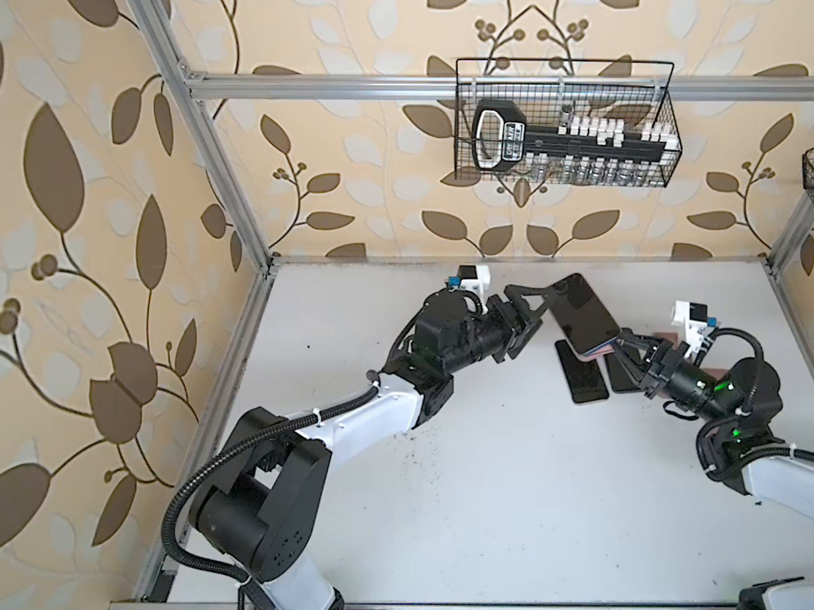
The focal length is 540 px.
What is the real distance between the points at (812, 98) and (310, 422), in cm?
101.4
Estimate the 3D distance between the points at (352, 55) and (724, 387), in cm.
77.9
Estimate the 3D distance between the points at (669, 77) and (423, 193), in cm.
51.0
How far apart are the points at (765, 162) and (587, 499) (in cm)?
73.7
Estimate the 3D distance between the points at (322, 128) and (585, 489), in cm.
80.5
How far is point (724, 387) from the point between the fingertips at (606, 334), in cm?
18.4
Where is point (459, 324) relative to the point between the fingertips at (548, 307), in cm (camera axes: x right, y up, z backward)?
-12.7, -2.3, 14.5
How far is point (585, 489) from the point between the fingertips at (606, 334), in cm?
28.7
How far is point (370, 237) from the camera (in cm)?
122.1
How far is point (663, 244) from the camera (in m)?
1.225
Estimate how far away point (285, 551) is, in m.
0.474
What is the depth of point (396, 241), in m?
1.235
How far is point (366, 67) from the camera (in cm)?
92.9
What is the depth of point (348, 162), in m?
1.066
